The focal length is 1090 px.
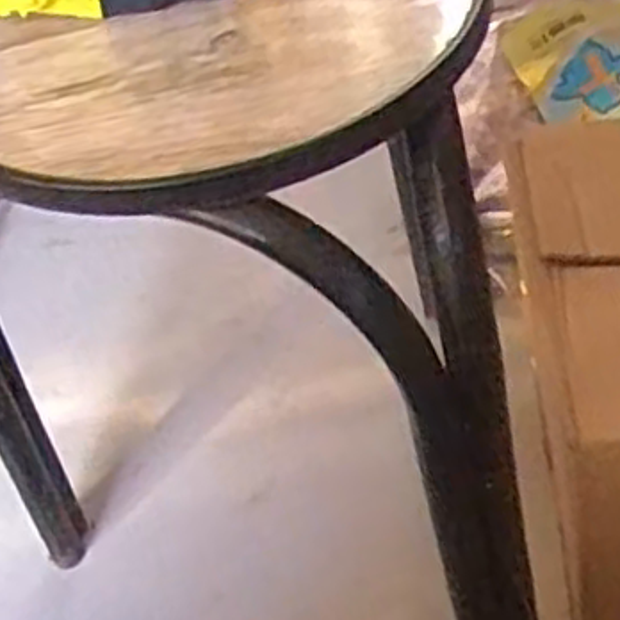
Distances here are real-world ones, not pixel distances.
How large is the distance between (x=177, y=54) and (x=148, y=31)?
2.6cm

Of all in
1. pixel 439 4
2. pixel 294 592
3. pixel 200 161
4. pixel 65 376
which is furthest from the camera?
pixel 65 376

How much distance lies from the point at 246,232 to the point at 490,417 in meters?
0.150

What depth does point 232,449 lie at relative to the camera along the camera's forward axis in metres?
0.891

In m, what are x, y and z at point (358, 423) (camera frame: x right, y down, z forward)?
(0.039, 0.091, 0.882)

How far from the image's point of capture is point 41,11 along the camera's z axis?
0.524 m

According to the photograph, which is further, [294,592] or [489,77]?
[489,77]

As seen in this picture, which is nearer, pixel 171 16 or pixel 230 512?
pixel 171 16

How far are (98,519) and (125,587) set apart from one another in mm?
61

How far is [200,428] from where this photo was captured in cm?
91.0

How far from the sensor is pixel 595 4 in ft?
3.269

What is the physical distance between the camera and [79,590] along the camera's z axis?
2.727 ft

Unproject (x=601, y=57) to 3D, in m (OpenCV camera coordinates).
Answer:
(0.252, -0.218, 0.934)

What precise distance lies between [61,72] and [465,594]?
32.1cm

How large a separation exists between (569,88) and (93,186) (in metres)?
0.601

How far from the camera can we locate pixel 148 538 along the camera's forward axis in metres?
0.844

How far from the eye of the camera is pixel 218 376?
957 mm

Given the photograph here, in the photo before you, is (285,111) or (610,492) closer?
(285,111)

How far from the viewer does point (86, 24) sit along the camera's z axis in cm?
53.1

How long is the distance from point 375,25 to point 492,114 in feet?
1.558

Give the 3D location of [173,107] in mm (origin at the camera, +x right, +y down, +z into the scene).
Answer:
(-60, -89, 476)

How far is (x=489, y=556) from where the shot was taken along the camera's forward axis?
21.32 inches

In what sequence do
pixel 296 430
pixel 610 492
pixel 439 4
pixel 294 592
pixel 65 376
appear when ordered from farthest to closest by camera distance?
pixel 65 376 → pixel 296 430 → pixel 294 592 → pixel 610 492 → pixel 439 4
